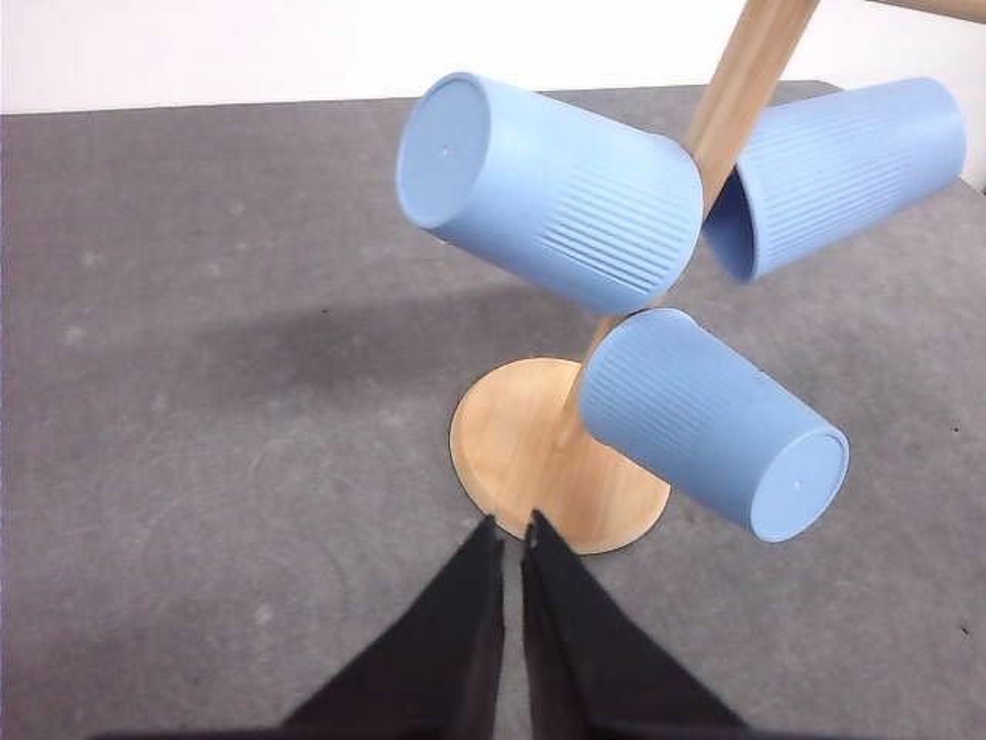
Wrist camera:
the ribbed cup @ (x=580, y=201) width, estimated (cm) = 6.6
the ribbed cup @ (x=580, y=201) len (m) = 0.127
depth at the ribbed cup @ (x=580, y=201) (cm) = 26.1
